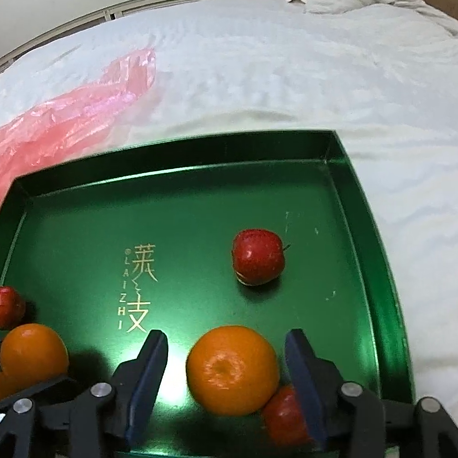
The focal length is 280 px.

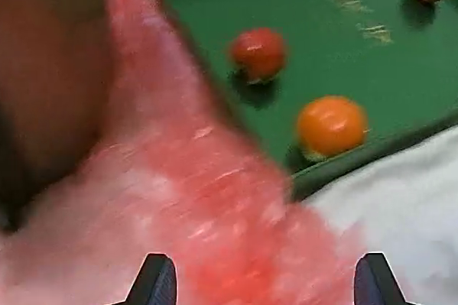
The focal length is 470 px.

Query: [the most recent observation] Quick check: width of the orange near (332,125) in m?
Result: 0.038 m
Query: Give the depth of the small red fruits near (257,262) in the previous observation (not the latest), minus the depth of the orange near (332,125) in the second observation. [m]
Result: -0.091 m
